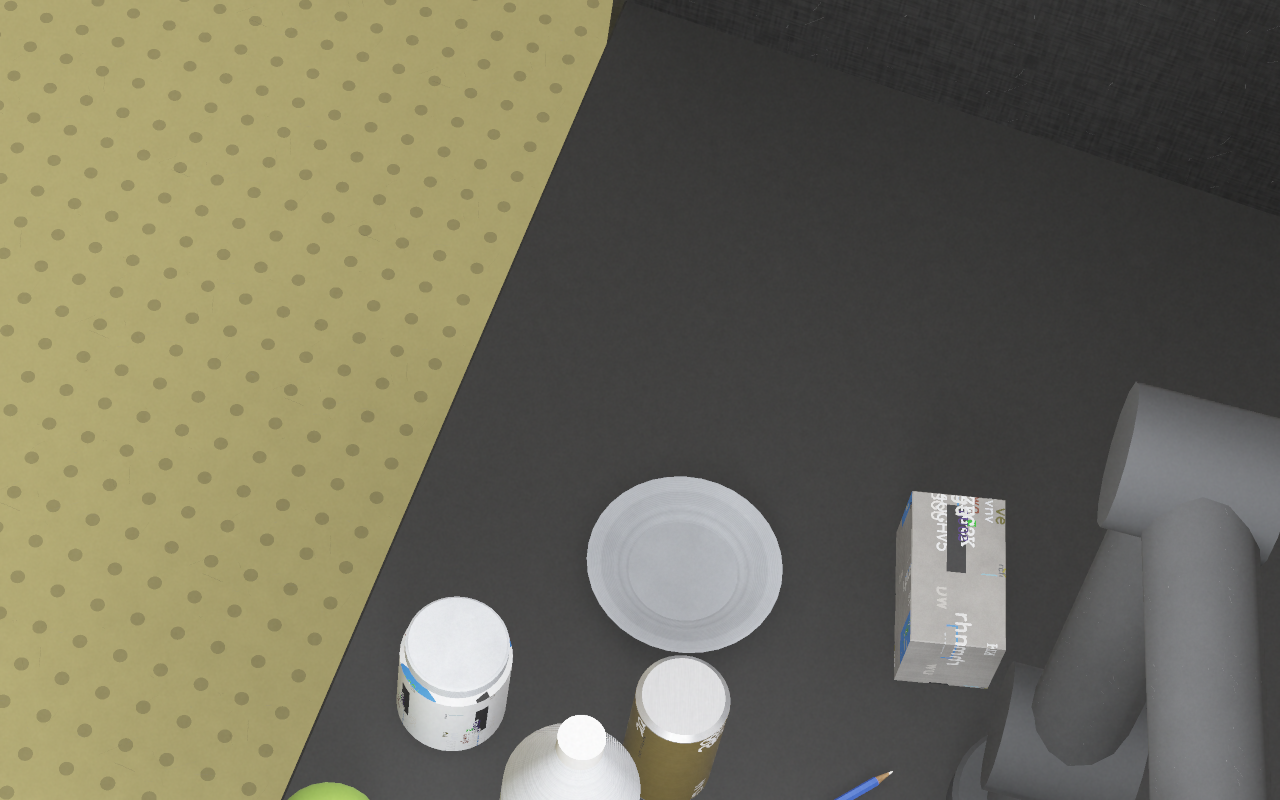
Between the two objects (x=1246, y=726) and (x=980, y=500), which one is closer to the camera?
(x=1246, y=726)

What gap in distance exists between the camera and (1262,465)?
68.35 inches

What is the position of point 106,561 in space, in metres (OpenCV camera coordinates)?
(-0.515, 0.156, 2.866)

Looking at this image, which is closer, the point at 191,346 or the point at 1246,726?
the point at 1246,726

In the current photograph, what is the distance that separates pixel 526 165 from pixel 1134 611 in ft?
4.650

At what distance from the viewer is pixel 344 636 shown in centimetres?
285.2

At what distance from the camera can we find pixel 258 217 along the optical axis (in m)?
3.077

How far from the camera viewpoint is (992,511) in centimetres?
220.4

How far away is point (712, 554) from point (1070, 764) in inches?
14.16

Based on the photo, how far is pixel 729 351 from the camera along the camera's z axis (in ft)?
7.652

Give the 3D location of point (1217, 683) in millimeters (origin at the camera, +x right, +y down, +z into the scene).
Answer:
(330, 162, 1696)

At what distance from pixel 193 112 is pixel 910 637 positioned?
1.283m

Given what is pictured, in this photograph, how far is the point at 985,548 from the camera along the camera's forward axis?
7.178 ft

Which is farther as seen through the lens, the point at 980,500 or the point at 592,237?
the point at 592,237

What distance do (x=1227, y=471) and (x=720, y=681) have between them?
45.6cm

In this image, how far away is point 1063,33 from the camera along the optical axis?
92.43 inches

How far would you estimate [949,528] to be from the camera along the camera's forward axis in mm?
2193
